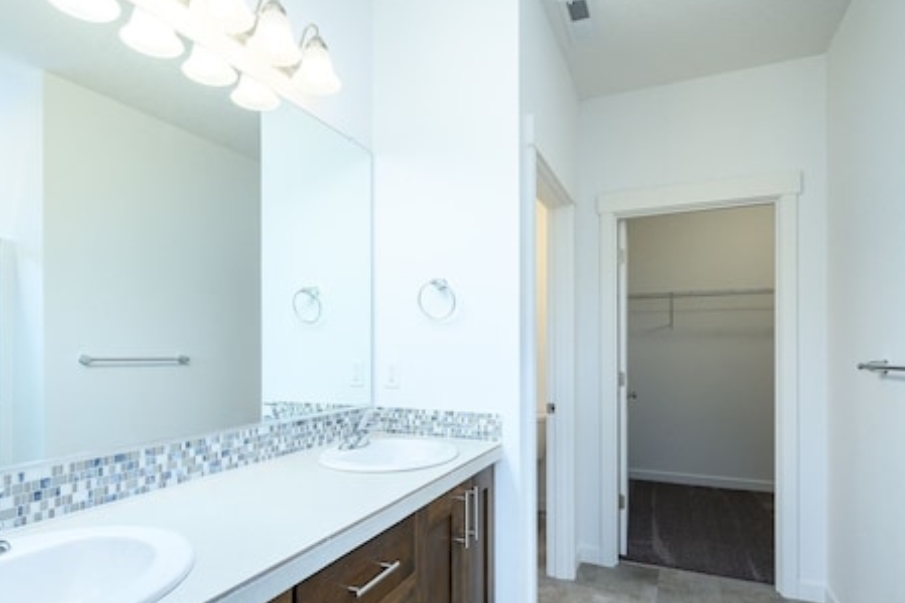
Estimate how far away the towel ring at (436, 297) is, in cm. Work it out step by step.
Edges: (436, 277), (436, 322)
True size ≈ 17.0 cm
Size in the image = 322 − 277 = 45 px
Focal length ≈ 530 px
Distance from the camera = focal length × true size / size in the image = 530 × 17.0 / 45 = 200.2 cm
